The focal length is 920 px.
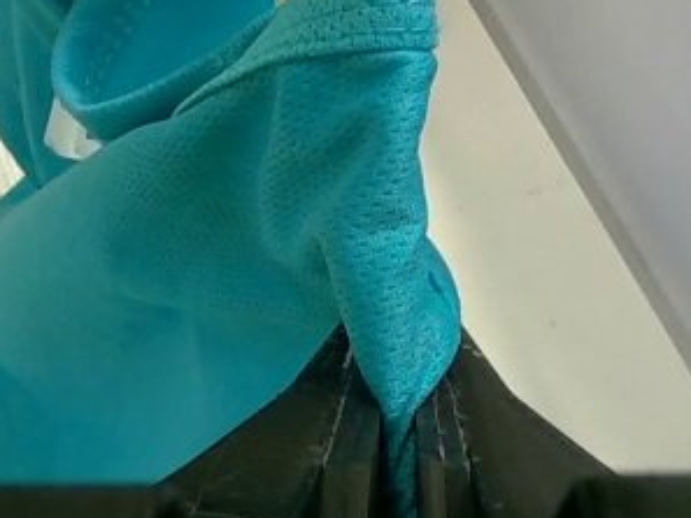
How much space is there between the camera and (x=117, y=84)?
17.8cm

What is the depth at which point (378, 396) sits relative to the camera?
105mm

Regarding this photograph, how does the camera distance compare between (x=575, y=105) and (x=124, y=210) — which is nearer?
(x=124, y=210)

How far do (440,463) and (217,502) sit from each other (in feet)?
0.075

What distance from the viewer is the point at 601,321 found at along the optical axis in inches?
25.00

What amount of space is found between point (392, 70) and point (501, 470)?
4.6cm

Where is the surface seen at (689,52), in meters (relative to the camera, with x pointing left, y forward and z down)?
(-0.239, 0.614, -0.143)

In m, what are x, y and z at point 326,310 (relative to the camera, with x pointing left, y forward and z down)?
(0.002, 0.126, 0.007)

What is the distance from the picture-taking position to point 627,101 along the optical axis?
67.1 cm

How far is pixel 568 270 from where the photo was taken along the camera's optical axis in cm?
64.3

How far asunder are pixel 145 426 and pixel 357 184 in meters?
0.116

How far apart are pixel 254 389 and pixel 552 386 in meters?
0.467

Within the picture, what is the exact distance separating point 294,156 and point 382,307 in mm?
23

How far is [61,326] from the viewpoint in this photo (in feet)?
0.669

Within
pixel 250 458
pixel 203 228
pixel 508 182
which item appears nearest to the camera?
pixel 250 458

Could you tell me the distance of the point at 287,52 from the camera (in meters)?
0.109

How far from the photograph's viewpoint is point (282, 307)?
13.8 cm

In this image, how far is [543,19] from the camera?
71.3 centimetres

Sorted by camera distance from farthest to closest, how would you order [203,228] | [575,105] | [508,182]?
1. [575,105]
2. [508,182]
3. [203,228]

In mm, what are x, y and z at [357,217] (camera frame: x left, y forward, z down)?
(-1, 106, -5)

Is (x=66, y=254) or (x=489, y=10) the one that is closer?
(x=66, y=254)

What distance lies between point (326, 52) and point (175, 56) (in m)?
0.085

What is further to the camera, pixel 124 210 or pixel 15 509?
pixel 124 210
